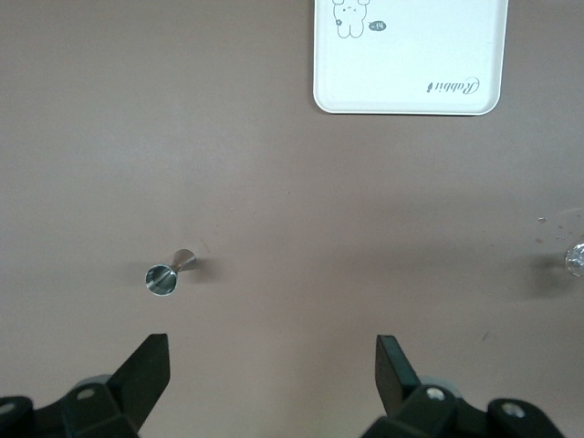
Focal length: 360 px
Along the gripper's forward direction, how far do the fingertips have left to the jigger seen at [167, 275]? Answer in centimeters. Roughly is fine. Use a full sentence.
For the fingertips to be even with the jigger seen at [167, 275], the arm must advance 36 centimetres.

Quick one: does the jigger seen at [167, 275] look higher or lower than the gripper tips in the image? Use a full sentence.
The jigger seen at [167, 275] is higher in the image.

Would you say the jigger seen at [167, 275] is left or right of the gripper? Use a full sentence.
The jigger seen at [167, 275] is positioned to the gripper's left.

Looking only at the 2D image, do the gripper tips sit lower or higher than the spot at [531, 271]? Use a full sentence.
In the 2D image, the gripper tips appear lower than the spot at [531, 271].

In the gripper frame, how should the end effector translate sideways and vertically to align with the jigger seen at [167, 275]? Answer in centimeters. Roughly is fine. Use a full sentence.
To line the gripper up with the jigger seen at [167, 275] in its own frame, it should move 18 centimetres left and 5 centimetres down.

